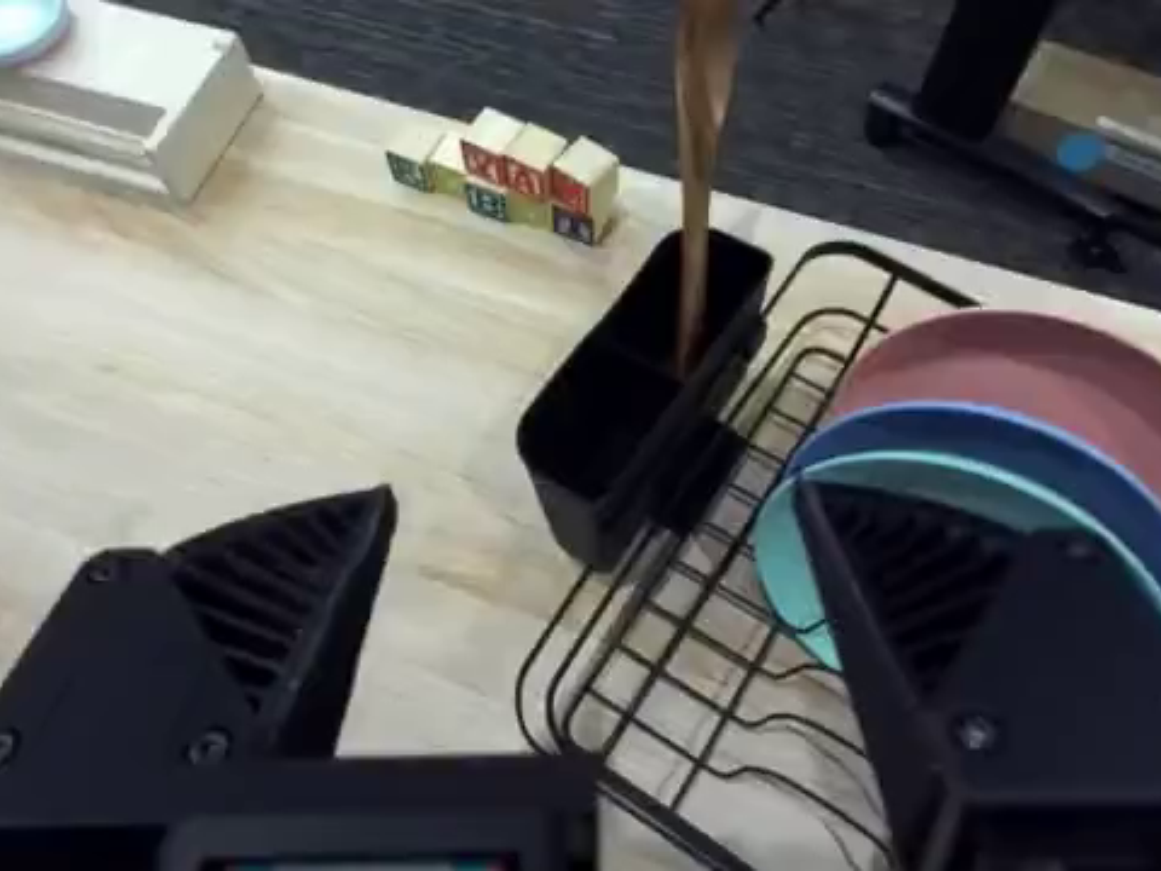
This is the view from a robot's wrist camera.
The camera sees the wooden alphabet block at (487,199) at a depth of 58.7cm.
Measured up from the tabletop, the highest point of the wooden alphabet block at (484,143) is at 6.1cm.
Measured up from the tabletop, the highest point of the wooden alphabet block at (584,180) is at 6.0cm.
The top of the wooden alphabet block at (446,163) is 3.0cm above the tabletop.
